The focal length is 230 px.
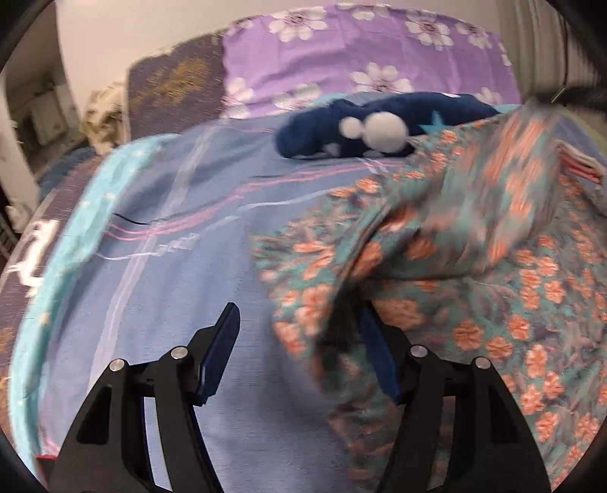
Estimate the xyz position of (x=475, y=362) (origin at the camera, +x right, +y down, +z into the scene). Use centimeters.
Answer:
(6.5, 4.4, 6.0)

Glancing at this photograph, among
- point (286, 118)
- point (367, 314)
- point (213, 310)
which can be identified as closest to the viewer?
point (367, 314)

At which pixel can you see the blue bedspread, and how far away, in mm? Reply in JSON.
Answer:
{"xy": [171, 266], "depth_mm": 224}

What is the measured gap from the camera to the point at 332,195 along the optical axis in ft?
0.657

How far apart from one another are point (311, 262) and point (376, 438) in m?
0.103

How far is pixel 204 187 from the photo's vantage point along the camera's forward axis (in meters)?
0.343

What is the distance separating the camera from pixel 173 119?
0.736m

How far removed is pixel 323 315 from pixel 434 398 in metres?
0.063

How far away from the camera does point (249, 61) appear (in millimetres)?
682

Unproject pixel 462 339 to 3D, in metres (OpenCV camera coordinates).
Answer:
(0.086, 0.050, 0.094)

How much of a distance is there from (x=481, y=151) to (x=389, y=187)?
0.173 meters

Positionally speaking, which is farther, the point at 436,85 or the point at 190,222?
the point at 436,85

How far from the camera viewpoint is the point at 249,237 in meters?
0.196

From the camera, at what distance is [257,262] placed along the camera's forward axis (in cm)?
15.9

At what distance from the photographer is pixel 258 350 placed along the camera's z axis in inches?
5.04

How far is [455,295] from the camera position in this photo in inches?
4.45

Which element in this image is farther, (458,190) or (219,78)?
(219,78)

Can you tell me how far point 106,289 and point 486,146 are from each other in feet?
1.680
